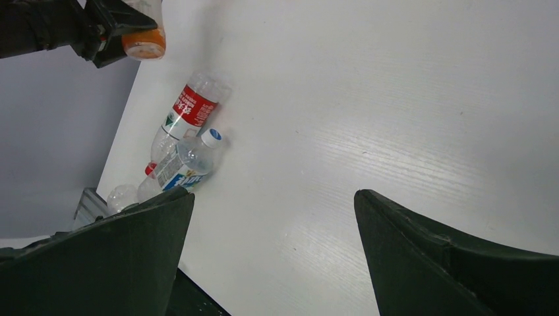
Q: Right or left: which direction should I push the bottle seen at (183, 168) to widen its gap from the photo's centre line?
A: Left.
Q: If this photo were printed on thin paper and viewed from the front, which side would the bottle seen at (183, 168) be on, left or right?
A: Left.
